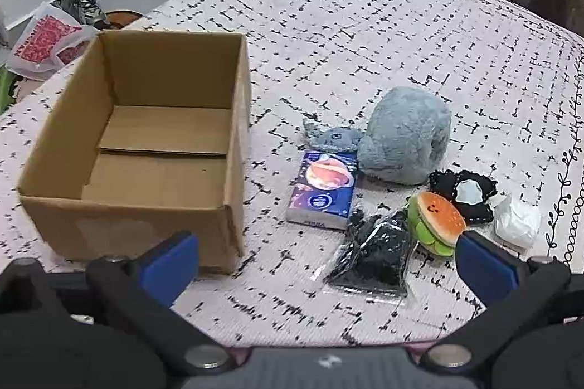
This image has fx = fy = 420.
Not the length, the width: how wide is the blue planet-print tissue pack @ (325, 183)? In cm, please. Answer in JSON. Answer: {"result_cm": 5.1}
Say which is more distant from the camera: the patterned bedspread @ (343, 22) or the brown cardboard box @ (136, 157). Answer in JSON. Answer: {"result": "patterned bedspread"}
